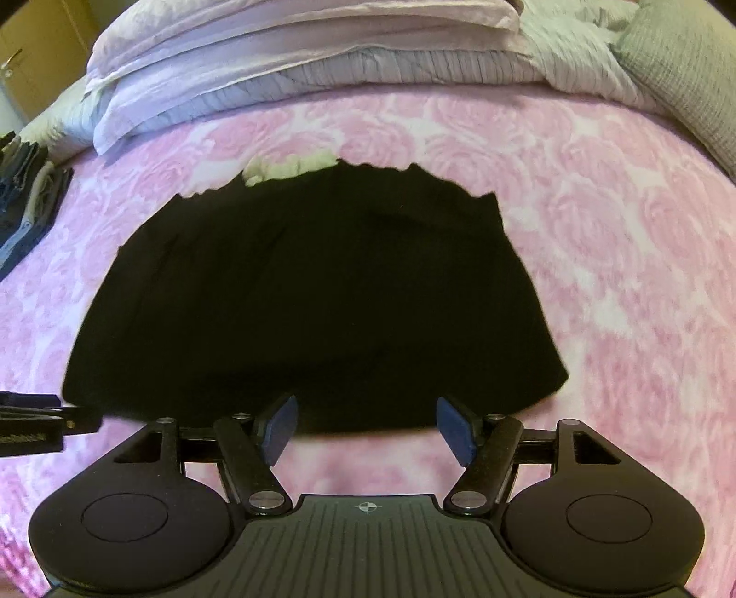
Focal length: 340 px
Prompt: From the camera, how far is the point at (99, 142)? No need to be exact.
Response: 17 inches

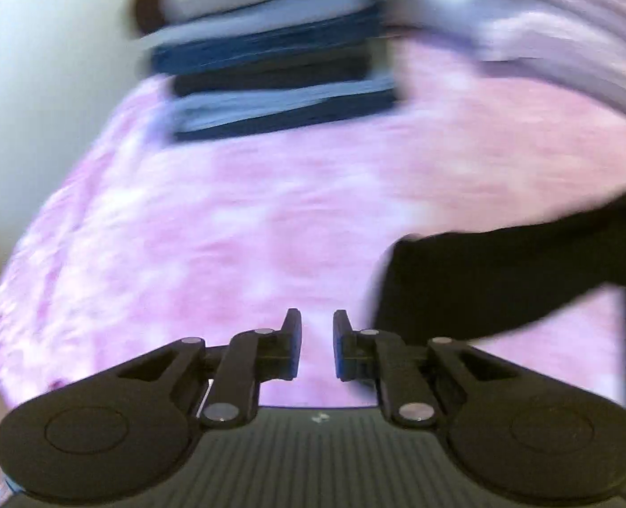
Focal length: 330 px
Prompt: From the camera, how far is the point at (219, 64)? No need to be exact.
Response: 12 inches

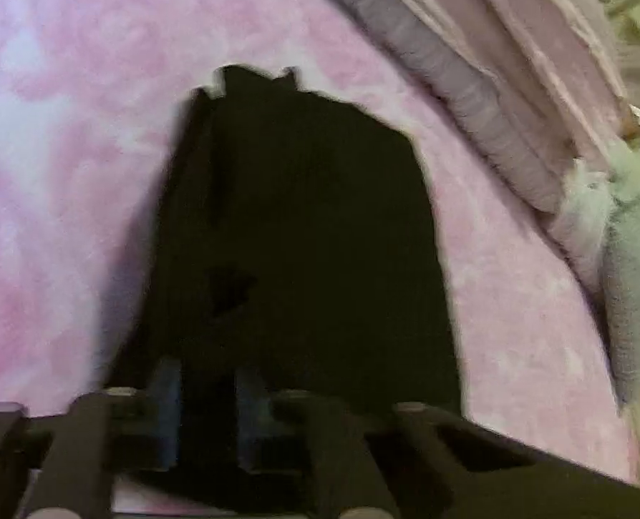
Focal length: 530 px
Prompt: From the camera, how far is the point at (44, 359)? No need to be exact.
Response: 7 inches

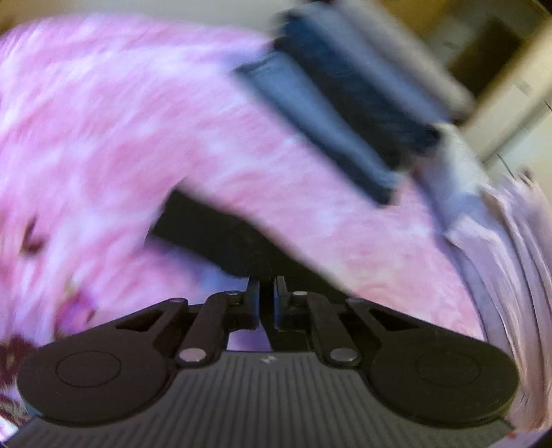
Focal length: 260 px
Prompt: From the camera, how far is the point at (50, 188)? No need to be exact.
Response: 6 inches

